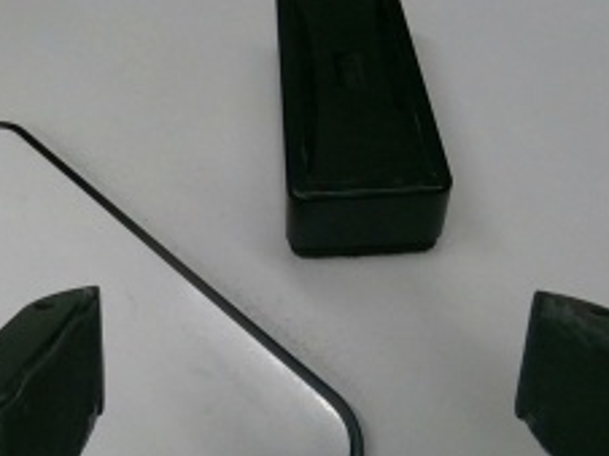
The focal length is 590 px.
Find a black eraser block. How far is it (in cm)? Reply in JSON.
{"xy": [365, 163], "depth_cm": 17.8}
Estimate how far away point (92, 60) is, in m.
0.271
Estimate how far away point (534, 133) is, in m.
0.217
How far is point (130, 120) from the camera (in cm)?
24.3
